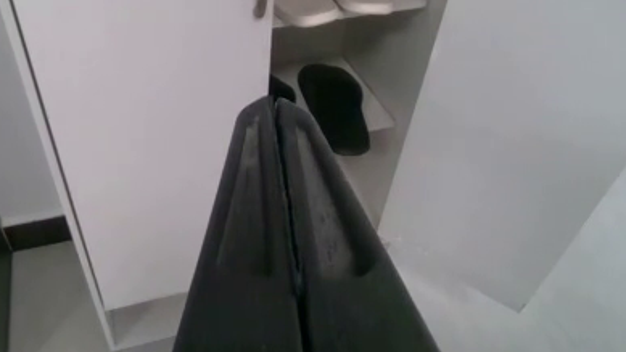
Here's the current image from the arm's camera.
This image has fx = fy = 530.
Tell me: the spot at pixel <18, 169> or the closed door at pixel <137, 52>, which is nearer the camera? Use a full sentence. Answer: Between the spot at pixel <18, 169> and the closed door at pixel <137, 52>, the lens is nearest to the closed door at pixel <137, 52>.
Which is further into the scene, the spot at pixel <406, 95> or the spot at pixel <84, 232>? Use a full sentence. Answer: Seen from the camera, of the spot at pixel <406, 95> and the spot at pixel <84, 232> the further one is the spot at pixel <406, 95>.
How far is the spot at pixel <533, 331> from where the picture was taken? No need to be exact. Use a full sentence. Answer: The distance between the camera and the spot at pixel <533, 331> comes out to 99 centimeters.
